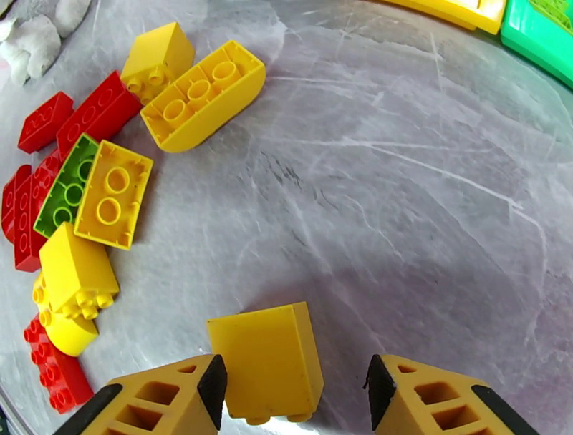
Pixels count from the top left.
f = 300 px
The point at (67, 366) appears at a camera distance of 12.5cm.
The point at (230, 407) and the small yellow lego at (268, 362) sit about 2.3cm from each other.
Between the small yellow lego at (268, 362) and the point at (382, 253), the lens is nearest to the small yellow lego at (268, 362).
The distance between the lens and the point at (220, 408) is 8.2cm.
